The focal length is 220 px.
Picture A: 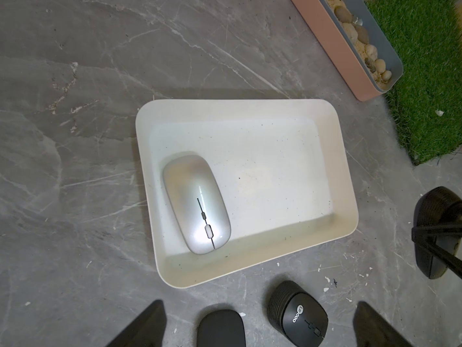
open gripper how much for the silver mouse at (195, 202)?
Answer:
Roughly 6 centimetres.
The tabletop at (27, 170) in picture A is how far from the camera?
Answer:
About 22 centimetres from the camera.
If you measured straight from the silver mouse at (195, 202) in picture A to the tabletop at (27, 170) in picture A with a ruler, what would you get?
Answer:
Around 16 centimetres.
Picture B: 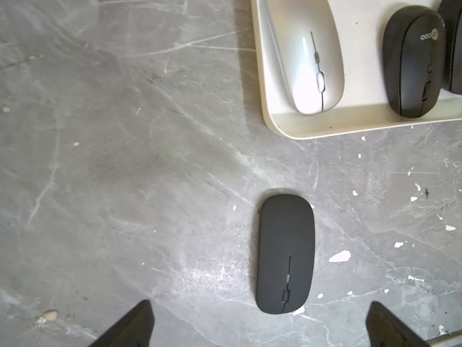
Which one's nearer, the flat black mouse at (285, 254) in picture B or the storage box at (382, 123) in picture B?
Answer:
The flat black mouse is nearer.
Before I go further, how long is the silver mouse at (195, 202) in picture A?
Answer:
close to 11 centimetres
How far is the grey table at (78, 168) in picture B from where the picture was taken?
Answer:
It's about 18 centimetres away.
